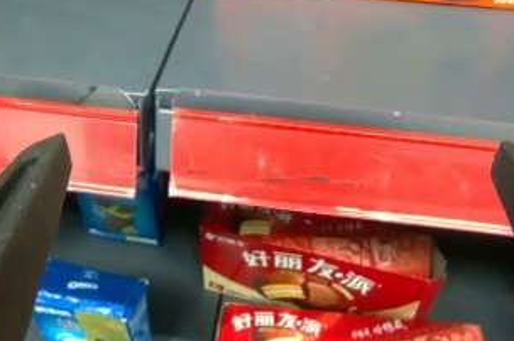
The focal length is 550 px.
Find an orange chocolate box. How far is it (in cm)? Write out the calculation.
Pixel: (310, 262)
Edges: (201, 248), (443, 277)
Span in the image = sqrt((443 - 201)^2 + (277 - 248)^2) = 244 px
Physical span ≈ 22.4 cm
Distance = focal length * physical span / span in the image = 550 * 22.4 / 244 = 50.5 cm
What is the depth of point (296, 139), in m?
0.209
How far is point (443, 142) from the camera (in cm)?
20.4
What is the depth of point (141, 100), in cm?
21.6
